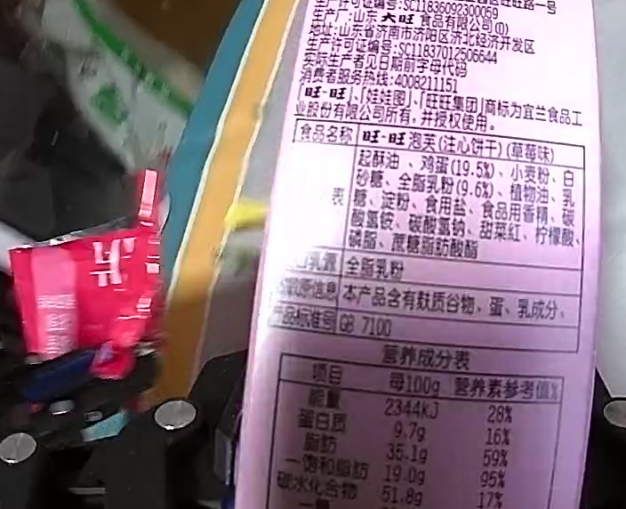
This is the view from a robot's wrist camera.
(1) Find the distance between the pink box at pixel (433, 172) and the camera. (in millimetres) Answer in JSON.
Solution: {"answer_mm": 77}
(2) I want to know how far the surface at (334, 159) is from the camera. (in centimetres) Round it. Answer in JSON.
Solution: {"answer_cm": 8}
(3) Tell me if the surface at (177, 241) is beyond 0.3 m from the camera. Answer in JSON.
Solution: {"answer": true}
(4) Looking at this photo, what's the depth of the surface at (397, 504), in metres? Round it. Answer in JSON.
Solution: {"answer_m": 0.07}
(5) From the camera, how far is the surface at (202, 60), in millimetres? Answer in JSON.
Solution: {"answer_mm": 1187}
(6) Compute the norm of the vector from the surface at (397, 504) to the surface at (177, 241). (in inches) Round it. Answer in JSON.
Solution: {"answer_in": 15}
